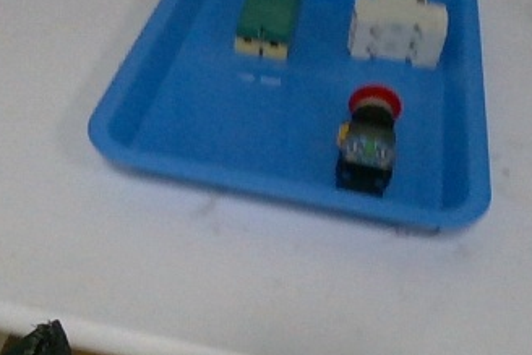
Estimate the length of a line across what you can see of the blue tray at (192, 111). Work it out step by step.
Actual span ≈ 25.7 cm
Edge pixels: (136, 41), (484, 108)
Span in pixels = √((484 - 136)² + (108 - 41)²) = 354 px
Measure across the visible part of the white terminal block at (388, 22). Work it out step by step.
Actual span ≈ 7.4 cm
Edge pixels: (354, 17), (446, 31)
Span in pixels = √((446 - 354)² + (31 - 17)²) = 93 px
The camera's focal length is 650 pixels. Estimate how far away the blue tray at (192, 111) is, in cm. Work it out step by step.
Distance = focal length × actual span / span in pixels = 650 × 25.7 / 354 = 47.2 cm
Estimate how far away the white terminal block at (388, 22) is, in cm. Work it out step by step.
Distance = focal length × actual span / span in pixels = 650 × 7.4 / 93 = 51.7 cm
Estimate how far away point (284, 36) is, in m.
0.511
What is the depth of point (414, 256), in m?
0.406
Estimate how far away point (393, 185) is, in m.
0.443
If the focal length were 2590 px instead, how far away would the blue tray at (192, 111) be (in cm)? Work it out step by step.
Distance = focal length × actual span / span in pixels = 2590 × 25.7 / 354 = 188.0 cm
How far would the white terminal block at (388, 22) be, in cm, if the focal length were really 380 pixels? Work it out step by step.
Distance = focal length × actual span / span in pixels = 380 × 7.4 / 93 = 30.2 cm
